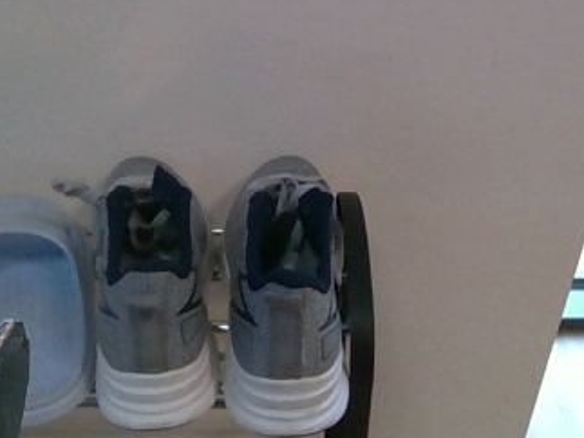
Looking at the image, is the grey knit sneaker seen at (154, 339) situated on the gripper's left or right?
a. right
b. left
Answer: b. left
How far forward until the jaws are level with the grey knit sneaker seen at (154, 339)?
a. 30.8 cm
b. 16.0 cm
Answer: a. 30.8 cm
